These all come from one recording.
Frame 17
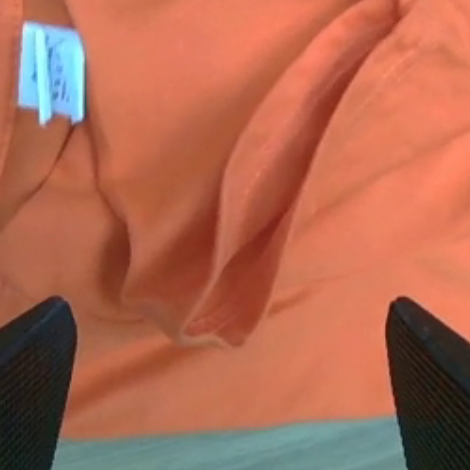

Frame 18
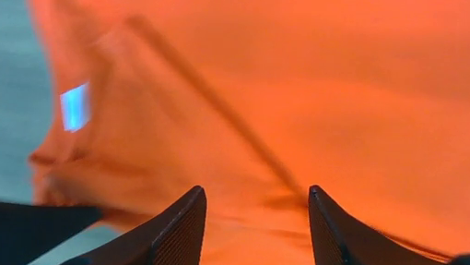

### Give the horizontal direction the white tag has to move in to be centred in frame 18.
Right

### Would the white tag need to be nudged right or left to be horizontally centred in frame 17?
Right

